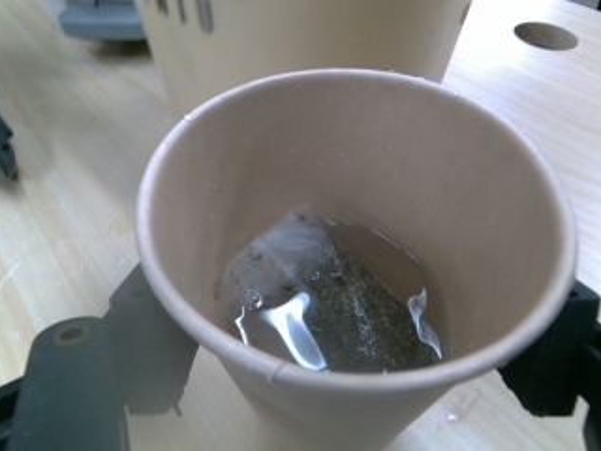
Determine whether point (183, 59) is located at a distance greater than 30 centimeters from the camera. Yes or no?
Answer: no
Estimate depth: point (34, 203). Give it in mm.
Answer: 204 millimeters
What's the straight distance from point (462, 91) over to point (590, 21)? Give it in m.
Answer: 0.180 meters
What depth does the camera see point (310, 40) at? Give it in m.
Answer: 0.130 meters
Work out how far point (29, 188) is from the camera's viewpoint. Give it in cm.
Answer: 21.1 centimeters
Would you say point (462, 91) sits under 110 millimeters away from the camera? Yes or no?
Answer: no
